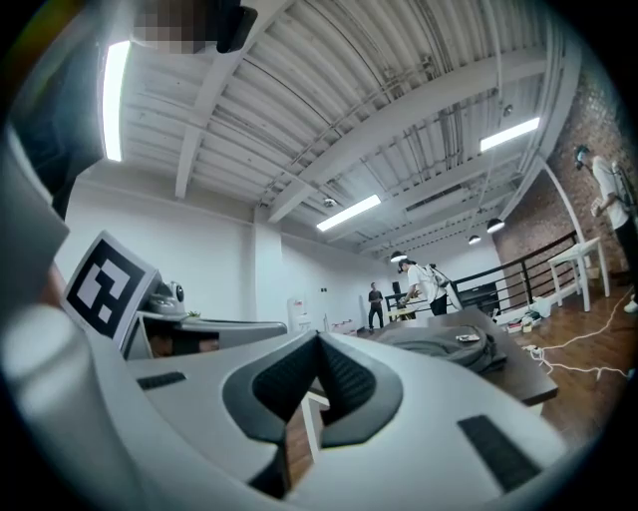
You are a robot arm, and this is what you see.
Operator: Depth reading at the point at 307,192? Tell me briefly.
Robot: The range from the camera to the point at 307,192 is 7ft.
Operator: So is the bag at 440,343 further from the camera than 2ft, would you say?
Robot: No
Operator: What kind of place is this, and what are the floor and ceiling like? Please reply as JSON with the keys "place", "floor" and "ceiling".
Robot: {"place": "large indoor room or workspace", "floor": "brown, wood-look", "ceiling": "white, with exposed beams and strip lights"}
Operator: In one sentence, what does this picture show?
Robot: It shows a wide fisheye view from a gripper with dark ridged pads, looking out over a table in a bright indoor space where several people are standing.
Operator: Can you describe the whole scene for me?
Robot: A fisheye view looks past the pale body and dark-padded jaws of a gripper into a large white room with exposed ceiling beams and bright strip lights. A dark table with a gray, bag-like item on it is just beyond the gripper, and a square black-and-white marker is on the left. A few people are standing in the background, and a white stool and loose white cables are on the right.
